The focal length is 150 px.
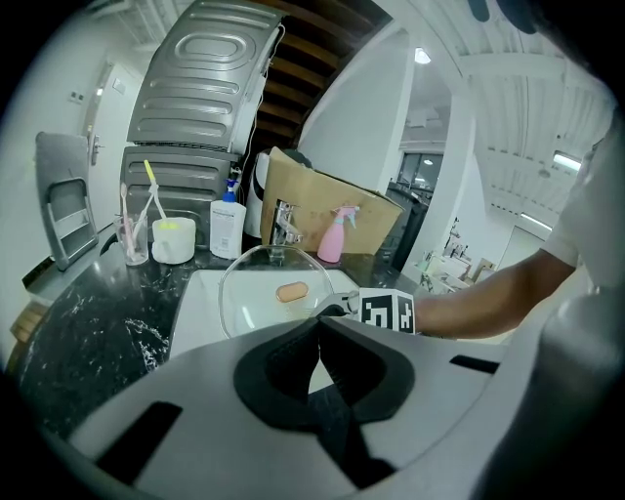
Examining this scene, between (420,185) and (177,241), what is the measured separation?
602.0 centimetres

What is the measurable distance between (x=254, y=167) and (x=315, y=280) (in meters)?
1.34

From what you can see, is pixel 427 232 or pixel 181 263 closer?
pixel 181 263

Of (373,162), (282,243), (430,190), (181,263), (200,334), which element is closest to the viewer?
(200,334)

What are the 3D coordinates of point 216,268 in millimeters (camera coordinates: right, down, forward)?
(-242, 56, 320)

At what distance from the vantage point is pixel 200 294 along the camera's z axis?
0.905ft

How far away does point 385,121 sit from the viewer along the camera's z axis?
764 mm

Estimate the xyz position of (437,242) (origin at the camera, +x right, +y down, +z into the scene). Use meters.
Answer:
(1.167, -0.026, 1.165)

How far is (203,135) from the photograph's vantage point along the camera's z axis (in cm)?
41.4

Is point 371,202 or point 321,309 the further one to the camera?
point 371,202

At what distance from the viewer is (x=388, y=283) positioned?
0.48 m

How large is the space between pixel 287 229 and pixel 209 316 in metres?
0.26

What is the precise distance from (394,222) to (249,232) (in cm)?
117.7

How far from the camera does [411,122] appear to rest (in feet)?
9.70

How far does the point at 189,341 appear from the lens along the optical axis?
0.562ft

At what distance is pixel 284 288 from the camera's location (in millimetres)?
296

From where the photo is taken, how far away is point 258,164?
1.22m

